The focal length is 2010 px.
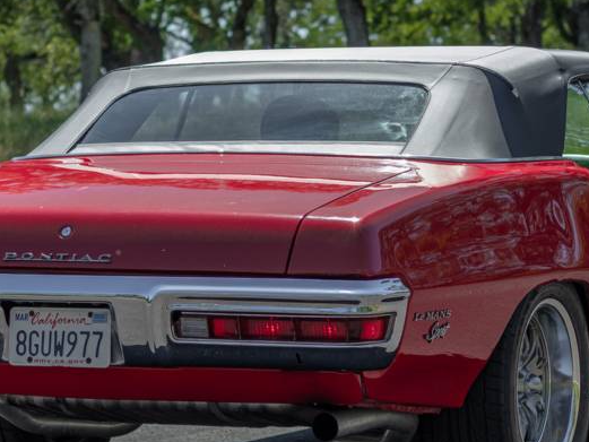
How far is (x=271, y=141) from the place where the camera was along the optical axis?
21.1 ft

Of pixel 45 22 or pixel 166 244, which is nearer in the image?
pixel 166 244

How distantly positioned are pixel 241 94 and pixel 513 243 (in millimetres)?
1286

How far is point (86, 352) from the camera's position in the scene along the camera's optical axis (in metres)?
5.51

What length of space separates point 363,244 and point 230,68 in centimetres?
175

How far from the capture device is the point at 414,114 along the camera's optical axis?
6.40 m

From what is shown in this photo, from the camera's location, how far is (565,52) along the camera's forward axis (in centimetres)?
718

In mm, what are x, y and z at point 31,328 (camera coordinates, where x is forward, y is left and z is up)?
(5578, 728, -297)

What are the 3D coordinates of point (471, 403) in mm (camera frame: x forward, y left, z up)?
(5853, -518, -532)

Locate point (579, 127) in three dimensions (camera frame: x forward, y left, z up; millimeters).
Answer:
(6857, -976, 322)

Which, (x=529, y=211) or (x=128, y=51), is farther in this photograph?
(x=128, y=51)

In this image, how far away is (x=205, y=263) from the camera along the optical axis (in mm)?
5388

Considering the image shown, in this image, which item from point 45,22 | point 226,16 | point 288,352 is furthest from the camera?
point 226,16

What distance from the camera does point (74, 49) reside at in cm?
5442

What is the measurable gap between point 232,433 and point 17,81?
5235cm

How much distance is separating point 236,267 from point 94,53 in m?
27.9

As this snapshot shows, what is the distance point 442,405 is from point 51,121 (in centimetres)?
2586

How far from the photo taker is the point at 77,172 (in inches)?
244

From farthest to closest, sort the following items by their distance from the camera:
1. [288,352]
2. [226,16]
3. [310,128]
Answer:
[226,16]
[310,128]
[288,352]

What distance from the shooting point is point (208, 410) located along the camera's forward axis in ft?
18.3

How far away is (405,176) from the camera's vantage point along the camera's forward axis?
5.79 m

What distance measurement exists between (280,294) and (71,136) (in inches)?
70.9

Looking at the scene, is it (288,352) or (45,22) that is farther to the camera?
(45,22)
